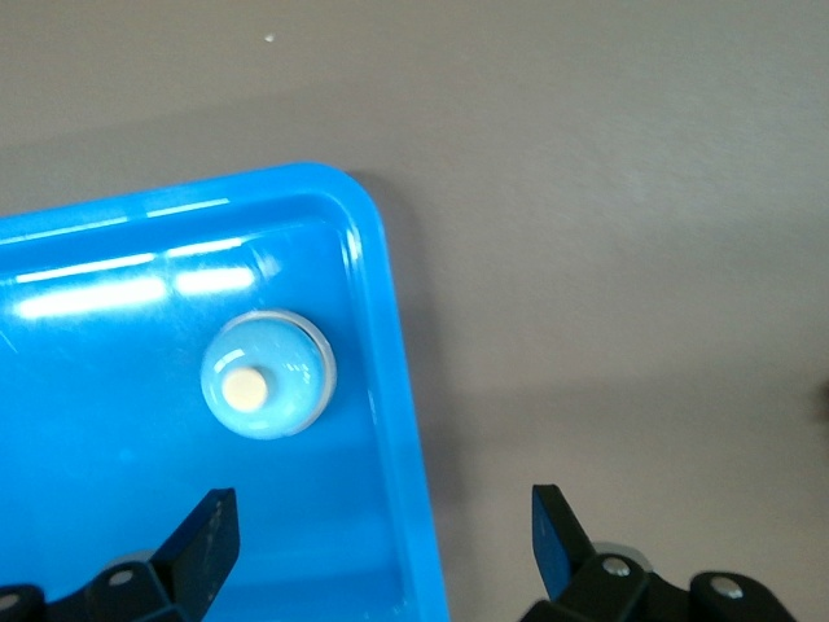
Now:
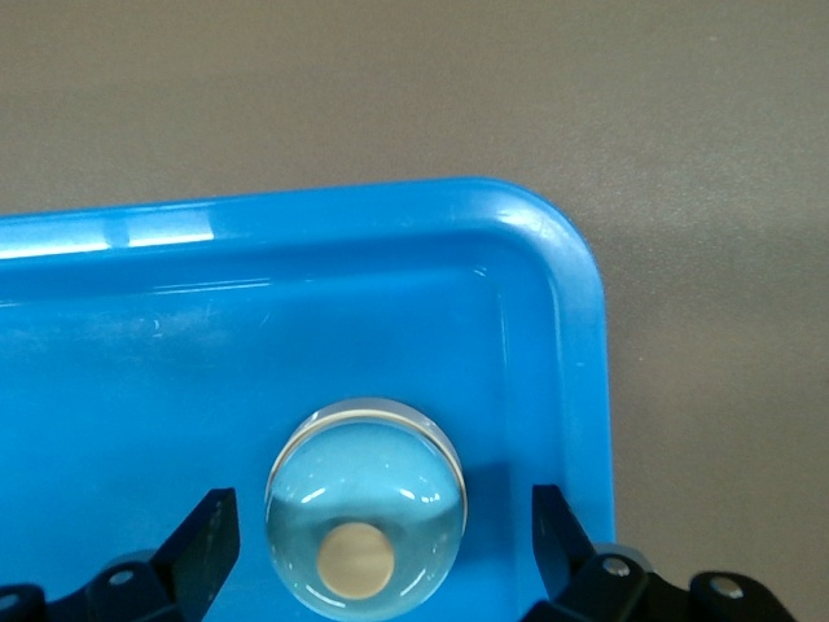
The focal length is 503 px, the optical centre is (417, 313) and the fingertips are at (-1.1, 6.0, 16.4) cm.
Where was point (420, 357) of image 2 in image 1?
[302, 281]
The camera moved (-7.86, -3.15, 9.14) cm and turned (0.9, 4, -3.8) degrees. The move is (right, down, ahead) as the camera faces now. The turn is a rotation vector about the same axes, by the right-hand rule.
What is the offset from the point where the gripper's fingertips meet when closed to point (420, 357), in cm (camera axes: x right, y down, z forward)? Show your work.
In image 1: (302, 281)
Lens distortion: small
Corrected for the turn = (302, 281) rotated by (-0.9, -4, 3.8) degrees = (267, 280)
Disparity in x = 267 − 420 = -153 px
Pixels from centre = 267 − 417 = -150 px
Depth = (focal length × move right − pixels from centre × move ahead) ÷ disparity = (503 × (-7.86) − (-150) × 9.14) ÷ (-153) = (-3953.58 − (-1371)) ÷ (-153) = -2582.58 ÷ (-153) = 16.9 cm
Right of the camera = (x − centre x) × depth ÷ focal length = (420 − 417) × 16.9 ÷ 503 = 0.1 cm
Down from the camera = (y − centre y) × depth ÷ focal length = (357 − 313) × 16.9 ÷ 503 = 1.5 cm
Offset = (right, down, depth) − fingertips = (0.1, 1.5, 16.9) − (-1.1, 6.0, 16.4) = (1.2, -4.5, 0.5) cm
Between the fingers? no
